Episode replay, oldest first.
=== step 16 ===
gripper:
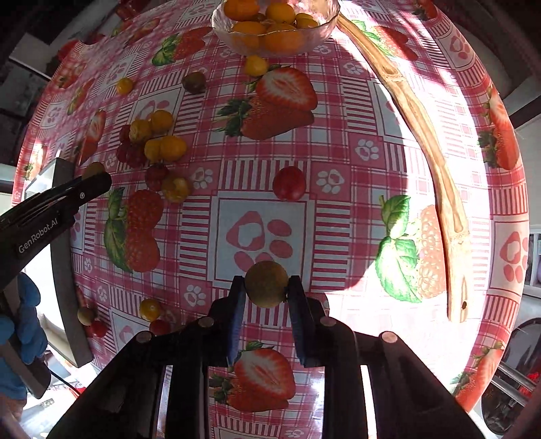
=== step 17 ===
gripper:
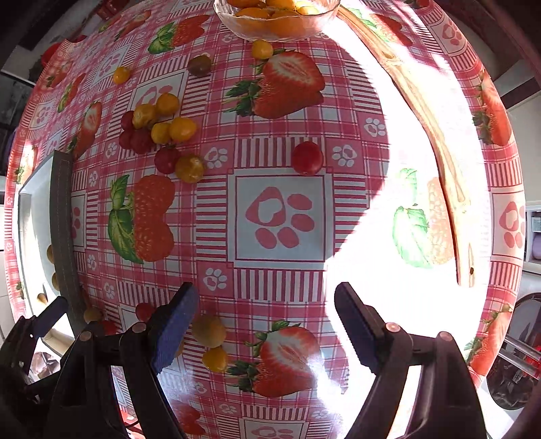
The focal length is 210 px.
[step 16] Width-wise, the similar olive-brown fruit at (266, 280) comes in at 2.4 centimetres.
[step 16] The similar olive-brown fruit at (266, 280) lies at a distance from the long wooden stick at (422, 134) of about 16.8 centimetres.
